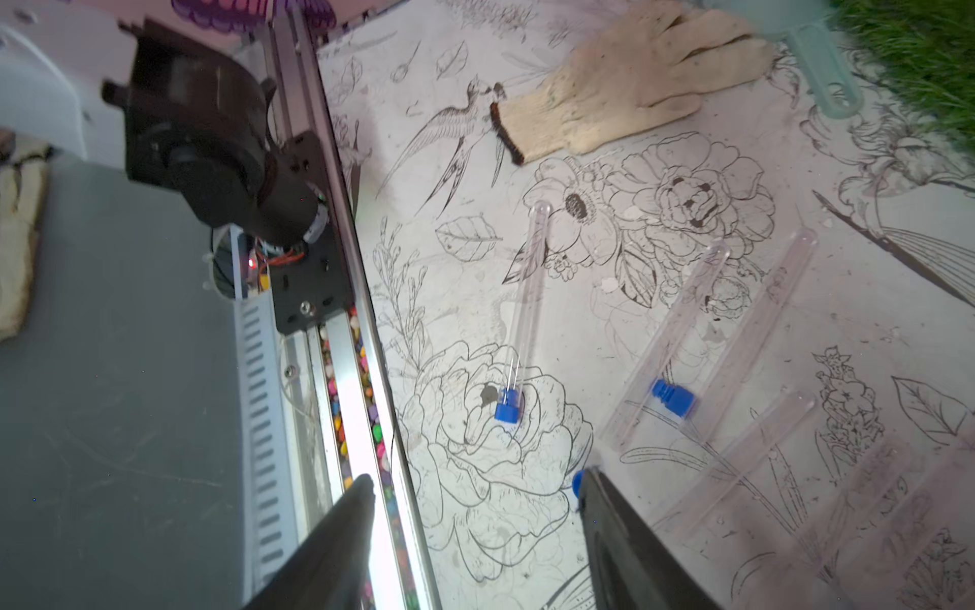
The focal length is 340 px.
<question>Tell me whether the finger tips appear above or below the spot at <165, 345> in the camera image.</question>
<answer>Below.</answer>
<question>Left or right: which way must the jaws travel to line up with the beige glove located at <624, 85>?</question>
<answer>Right.</answer>
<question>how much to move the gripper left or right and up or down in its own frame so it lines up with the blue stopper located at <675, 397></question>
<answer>Right: 11.8 centimeters and down: 5.6 centimeters.</answer>
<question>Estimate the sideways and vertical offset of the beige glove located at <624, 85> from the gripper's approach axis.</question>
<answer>Right: 11.6 centimeters and up: 10.8 centimeters.</answer>
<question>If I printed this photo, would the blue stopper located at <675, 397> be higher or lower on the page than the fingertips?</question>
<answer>Higher.</answer>
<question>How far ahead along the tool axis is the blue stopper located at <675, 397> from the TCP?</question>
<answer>10.0 centimeters.</answer>
